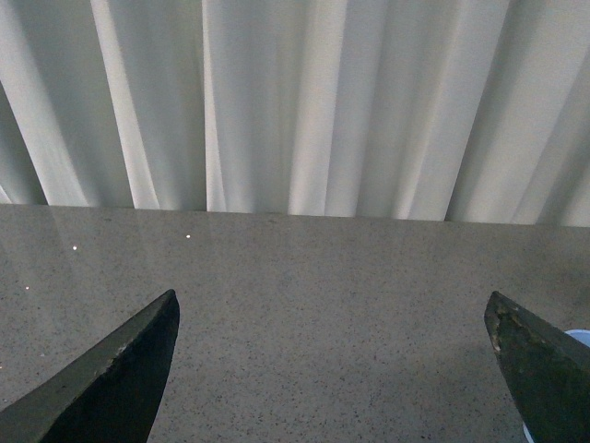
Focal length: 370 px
(1) How far from pixel (336,194) is pixel (257,209) in cm? Number only.
Solution: 14.8
(2) how far away is pixel (286,332) from the camera in this shot
Give it in cm. Number only.
Solution: 43.3
(3) How far does the camera sit from pixel (257,209) in cm? Number only.
Solution: 67.8
